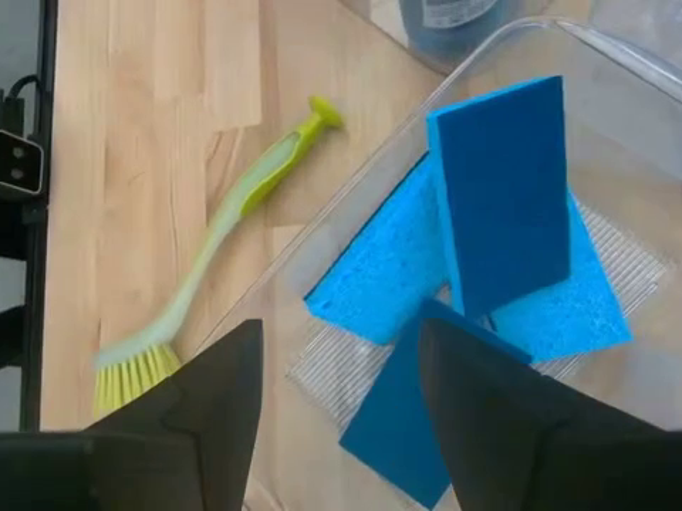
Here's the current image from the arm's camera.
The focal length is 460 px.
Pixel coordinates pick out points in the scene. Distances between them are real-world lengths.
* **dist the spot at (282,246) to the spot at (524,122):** 7 inches
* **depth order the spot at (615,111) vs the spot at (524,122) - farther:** the spot at (615,111)
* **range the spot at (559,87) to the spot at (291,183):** 7 inches
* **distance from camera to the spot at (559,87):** 8 inches
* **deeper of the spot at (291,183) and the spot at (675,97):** the spot at (291,183)
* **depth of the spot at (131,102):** 14 inches
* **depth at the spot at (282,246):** 13 inches
